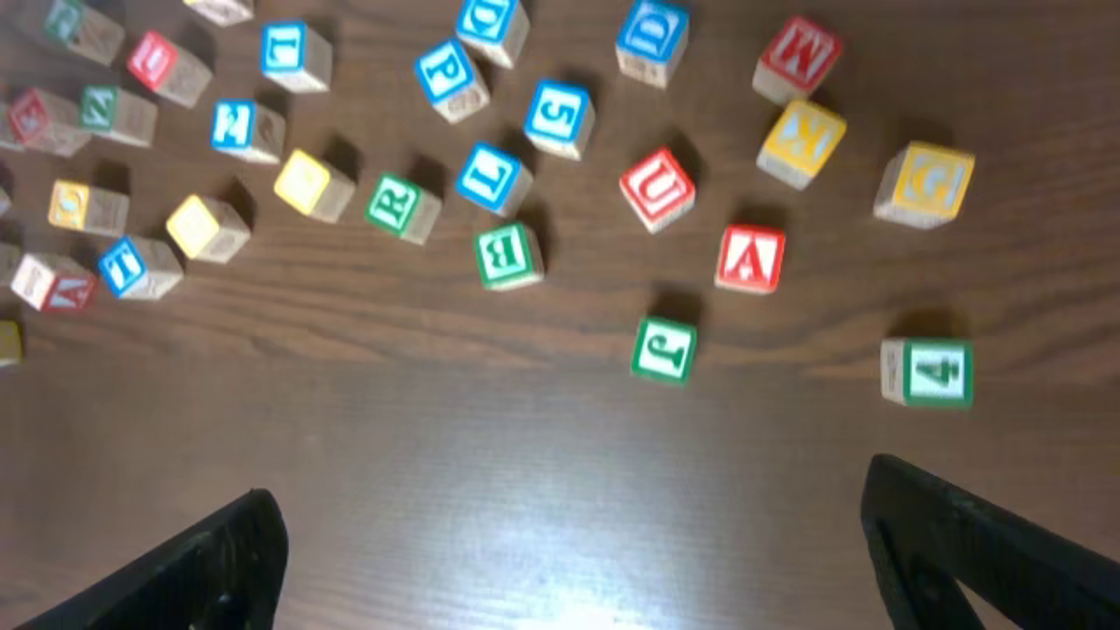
> After mirroring the image left-to-right, would the cube at (807, 133) sit to the left or right of the block at (457, 93)?
Left.
> If you cut out the block at (457, 93) and the cube at (807, 133) and pasted them in a row reversing their left-to-right order, which would be leftmost, the cube at (807, 133) or the block at (457, 93)?
The cube.
